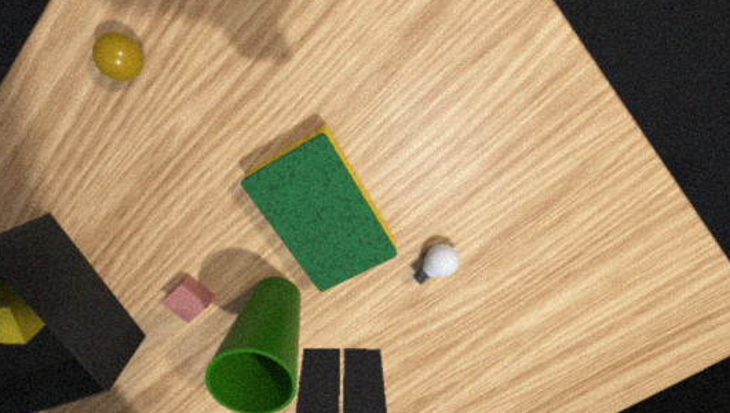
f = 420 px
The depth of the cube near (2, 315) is 337 millimetres.
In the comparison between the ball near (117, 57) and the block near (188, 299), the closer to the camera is the ball.
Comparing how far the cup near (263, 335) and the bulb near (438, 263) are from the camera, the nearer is the cup.
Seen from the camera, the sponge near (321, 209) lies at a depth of 319 millimetres.
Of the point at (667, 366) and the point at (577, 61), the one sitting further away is the point at (667, 366).
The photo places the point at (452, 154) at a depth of 333 millimetres.
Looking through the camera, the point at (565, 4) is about 911 millimetres away.
